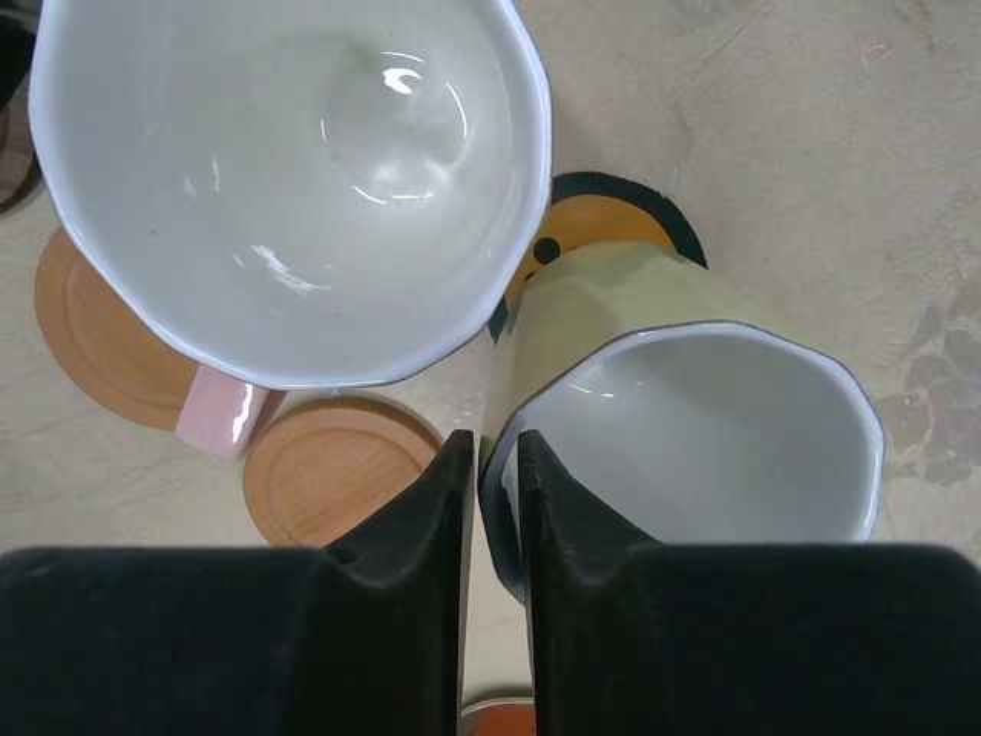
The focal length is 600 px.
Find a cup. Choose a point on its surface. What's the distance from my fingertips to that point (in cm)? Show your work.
Where the fingertips would meet: at (496, 440), depth ≈ 15.0 cm
Cup: at (304, 183), depth ≈ 17.5 cm
Ahead = object depth − fingertip depth = 17.5 − 15.0 = 2.5 cm
Right of the fingertips ≈ -5.6 cm
Down from the fingertips ≈ -7.2 cm
Straight-line distance = √(ahead² + right² + down²) = √(2.5² + (-5.6)² + (-7.2)²) = 9.5 cm
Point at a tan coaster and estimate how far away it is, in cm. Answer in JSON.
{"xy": [334, 459], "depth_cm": 24.6}
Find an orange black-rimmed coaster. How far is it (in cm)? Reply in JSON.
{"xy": [598, 207], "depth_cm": 21.1}
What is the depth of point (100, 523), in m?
0.266
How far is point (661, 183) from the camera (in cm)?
20.8
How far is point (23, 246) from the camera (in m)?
0.215
